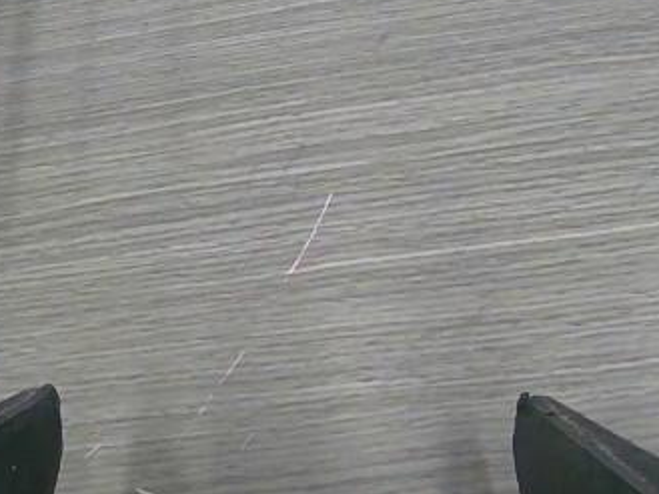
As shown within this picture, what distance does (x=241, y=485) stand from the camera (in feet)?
0.568

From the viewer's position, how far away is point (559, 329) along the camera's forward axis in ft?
0.611

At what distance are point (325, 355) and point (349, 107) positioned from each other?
0.077 meters

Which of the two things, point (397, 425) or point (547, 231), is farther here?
point (547, 231)

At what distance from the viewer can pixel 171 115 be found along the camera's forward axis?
0.233 metres

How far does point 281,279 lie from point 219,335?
21 mm

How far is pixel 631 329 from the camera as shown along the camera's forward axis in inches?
7.27

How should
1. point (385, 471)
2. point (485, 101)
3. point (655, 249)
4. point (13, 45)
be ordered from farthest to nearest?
1. point (13, 45)
2. point (485, 101)
3. point (655, 249)
4. point (385, 471)

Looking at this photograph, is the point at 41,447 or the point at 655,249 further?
the point at 655,249

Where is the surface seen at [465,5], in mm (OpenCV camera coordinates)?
(41, -73, 248)

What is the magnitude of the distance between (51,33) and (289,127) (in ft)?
0.302

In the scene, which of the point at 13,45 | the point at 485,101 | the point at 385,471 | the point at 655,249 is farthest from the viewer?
the point at 13,45

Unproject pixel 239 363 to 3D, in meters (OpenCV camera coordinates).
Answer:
(-0.022, 0.028, 0.188)

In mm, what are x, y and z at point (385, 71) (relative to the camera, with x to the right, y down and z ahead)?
(16, -51, 235)

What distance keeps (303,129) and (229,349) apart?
69mm

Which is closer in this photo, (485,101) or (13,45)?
(485,101)

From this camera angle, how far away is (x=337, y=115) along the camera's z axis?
0.226 meters

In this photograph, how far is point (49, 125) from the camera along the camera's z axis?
235mm

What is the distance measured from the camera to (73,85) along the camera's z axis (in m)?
0.244

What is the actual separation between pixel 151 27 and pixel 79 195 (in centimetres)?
6.8

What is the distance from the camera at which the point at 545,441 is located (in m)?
0.130

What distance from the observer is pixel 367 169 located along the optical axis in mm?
215

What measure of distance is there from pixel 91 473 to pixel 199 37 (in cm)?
14.0
